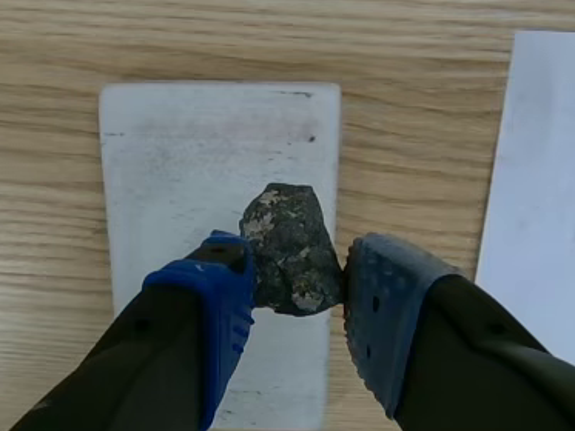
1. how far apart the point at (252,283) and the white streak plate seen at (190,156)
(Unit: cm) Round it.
4
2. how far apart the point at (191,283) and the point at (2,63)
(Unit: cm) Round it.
10
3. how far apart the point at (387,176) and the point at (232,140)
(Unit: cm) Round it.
5
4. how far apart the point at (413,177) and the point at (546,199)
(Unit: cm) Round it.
4
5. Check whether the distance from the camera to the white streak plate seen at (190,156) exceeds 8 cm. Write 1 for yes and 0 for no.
1
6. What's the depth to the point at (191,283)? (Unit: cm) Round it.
11
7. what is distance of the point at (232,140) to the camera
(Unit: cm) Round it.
16
